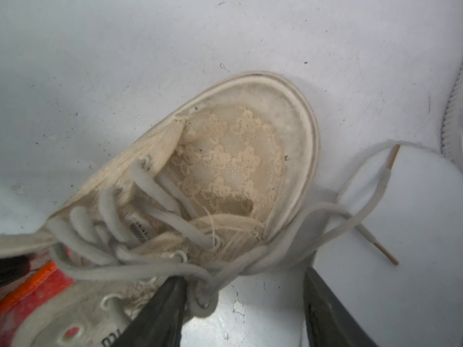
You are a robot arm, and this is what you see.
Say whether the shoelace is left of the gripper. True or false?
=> True
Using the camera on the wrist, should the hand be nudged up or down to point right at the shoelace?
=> Up
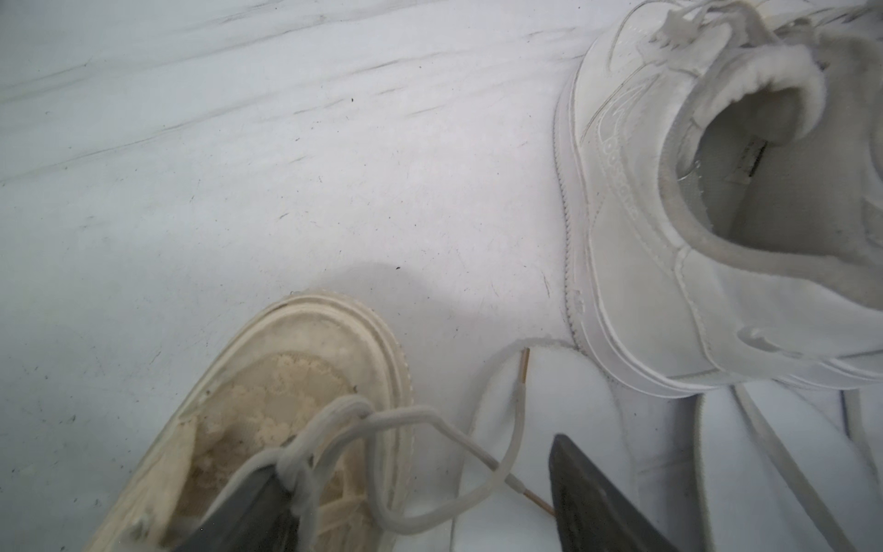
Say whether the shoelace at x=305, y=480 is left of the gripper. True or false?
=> True
